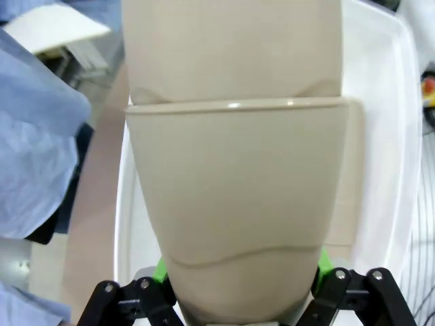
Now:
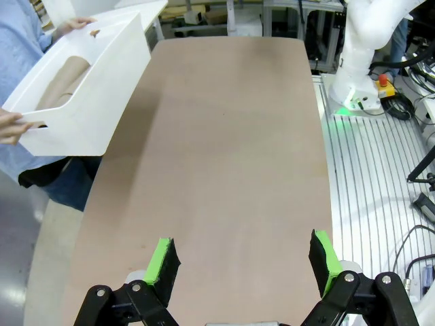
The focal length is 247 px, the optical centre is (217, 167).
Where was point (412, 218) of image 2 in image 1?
out of view
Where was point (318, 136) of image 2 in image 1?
[356, 185]
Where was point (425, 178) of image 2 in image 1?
out of view
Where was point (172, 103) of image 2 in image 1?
hidden
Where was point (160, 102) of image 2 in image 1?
hidden
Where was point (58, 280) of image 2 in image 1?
[58, 278]
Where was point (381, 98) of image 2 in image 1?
[423, 106]
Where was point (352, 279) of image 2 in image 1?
on the gripper
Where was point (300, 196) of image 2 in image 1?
hidden
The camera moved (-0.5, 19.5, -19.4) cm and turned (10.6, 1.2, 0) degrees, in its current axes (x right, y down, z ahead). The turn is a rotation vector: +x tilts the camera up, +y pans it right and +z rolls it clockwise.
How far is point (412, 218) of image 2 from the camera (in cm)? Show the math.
In image 1: out of view, so can't triangulate
Depth by eye ≈ 58.4 cm
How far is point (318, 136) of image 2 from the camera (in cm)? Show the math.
In image 1: (356, 185)
Lens distortion: too large to triangulate
Depth by eye ≈ 61.2 cm
